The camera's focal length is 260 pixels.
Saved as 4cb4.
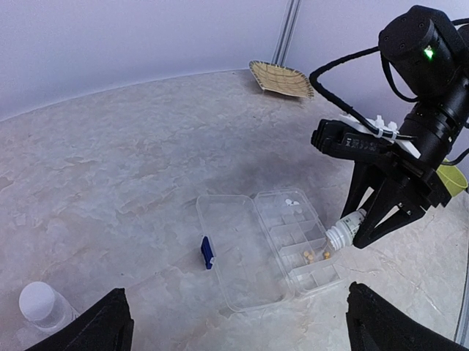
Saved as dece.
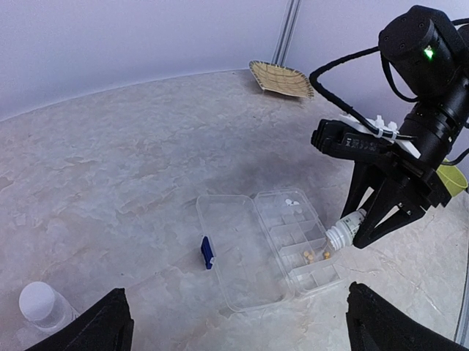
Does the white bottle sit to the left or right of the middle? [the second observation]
right
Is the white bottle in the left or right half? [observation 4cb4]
right
